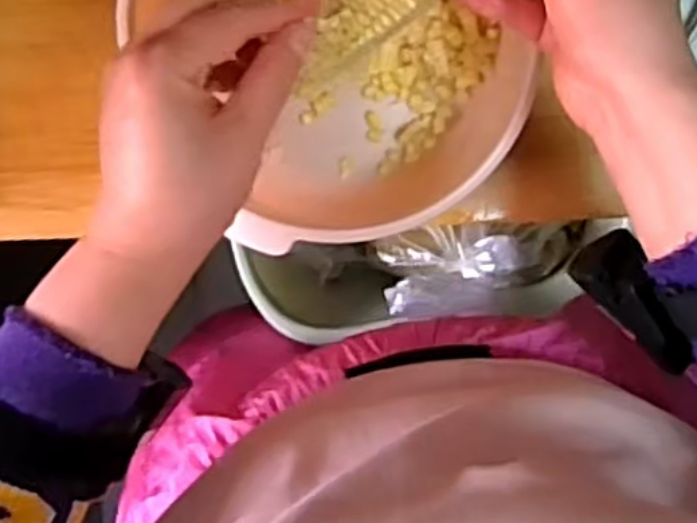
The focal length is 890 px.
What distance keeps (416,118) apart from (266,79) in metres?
0.16

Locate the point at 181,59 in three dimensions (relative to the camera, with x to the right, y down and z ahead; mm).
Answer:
(-65, -79, 351)

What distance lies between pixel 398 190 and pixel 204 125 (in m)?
0.18

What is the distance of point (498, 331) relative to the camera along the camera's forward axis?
49.0 cm

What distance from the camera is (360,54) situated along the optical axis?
0.40 metres

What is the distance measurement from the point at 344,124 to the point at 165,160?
0.18 metres

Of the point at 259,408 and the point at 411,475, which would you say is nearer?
the point at 411,475

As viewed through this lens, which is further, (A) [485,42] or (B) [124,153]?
(A) [485,42]

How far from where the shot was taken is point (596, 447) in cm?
37.9

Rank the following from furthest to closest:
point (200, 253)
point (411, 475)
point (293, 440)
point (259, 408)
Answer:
point (259, 408) > point (293, 440) > point (200, 253) > point (411, 475)

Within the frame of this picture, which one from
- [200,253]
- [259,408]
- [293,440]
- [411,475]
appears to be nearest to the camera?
[411,475]

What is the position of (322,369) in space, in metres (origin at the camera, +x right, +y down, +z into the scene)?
(-0.014, 0.060, 0.493)

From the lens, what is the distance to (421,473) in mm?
329

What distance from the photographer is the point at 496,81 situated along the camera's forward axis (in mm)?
505

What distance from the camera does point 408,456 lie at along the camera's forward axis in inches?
13.44

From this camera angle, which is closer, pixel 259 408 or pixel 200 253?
pixel 200 253

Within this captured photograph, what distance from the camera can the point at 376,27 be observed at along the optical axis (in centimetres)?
39.1

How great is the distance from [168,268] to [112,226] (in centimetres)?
2.9

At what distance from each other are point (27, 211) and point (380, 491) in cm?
30.2

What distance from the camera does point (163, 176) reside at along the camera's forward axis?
0.35 metres

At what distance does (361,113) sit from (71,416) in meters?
0.25

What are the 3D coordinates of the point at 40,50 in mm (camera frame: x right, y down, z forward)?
(-175, -121, 517)

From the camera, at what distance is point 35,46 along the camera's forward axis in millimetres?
517
